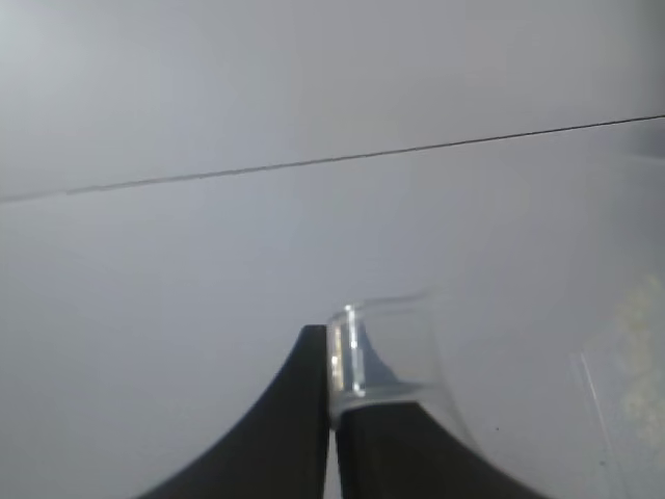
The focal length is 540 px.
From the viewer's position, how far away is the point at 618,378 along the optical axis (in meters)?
0.47

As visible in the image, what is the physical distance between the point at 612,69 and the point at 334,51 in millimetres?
270

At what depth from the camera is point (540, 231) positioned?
495 millimetres

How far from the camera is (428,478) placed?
64 millimetres

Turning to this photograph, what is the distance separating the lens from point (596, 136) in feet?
1.68

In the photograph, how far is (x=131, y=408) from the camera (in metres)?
0.42

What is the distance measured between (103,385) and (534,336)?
36.2 cm

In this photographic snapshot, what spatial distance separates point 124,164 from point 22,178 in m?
0.09

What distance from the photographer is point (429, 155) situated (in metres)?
0.50

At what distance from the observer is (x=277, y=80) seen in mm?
512

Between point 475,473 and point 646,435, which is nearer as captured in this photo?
point 475,473

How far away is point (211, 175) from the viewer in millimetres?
481

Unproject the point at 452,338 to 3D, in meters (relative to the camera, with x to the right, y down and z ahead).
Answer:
(0.100, 0.091, 0.474)

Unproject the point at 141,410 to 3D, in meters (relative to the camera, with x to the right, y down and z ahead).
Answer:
(-0.153, 0.135, 0.419)

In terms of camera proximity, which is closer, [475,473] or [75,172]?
[475,473]

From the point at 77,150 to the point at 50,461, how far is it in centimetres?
25.7

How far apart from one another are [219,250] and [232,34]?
8.48 inches

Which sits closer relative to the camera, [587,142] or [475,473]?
[475,473]

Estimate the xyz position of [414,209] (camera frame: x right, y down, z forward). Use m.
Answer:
(0.068, -0.024, 0.489)

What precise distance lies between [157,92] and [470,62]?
29.9 centimetres

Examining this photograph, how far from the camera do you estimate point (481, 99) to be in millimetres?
518
